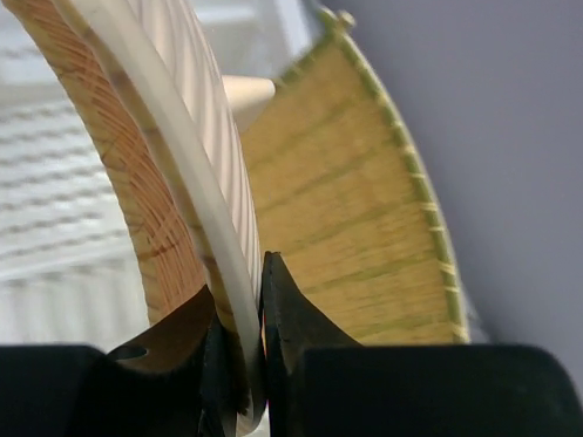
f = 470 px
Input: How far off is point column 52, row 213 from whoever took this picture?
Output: 38.0 cm
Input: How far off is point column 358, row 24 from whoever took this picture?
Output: 51.6 cm
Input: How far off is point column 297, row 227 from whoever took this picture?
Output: 33.4 cm
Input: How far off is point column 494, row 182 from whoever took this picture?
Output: 44.7 cm
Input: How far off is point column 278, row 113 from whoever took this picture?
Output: 31.4 cm
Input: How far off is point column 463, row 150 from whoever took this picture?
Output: 46.2 cm
